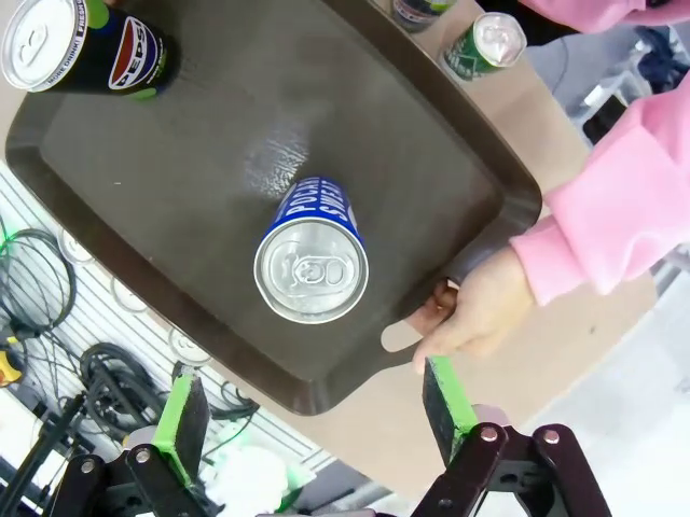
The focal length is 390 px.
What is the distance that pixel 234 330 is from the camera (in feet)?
1.20

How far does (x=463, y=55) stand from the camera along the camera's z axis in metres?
0.32

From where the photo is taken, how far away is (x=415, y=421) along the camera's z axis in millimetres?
586

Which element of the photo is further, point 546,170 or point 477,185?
point 546,170

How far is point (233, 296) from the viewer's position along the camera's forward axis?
0.35 m

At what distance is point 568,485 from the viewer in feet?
0.24

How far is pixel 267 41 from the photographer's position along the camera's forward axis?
0.26m

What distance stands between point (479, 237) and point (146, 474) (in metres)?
0.31

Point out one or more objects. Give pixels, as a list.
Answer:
- Pepsi can [81, 44]

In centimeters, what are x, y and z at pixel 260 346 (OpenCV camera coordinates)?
(-8.3, 7.7, 37.3)

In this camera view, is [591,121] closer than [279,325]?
No

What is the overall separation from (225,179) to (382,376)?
37.1 cm

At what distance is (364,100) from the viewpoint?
27.9 cm

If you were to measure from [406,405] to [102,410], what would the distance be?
658 mm

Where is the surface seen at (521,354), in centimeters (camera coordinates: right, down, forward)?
(26.9, 13.4, 54.8)

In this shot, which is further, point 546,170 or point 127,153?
point 546,170

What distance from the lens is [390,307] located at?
357 mm

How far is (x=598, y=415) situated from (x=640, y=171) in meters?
1.66
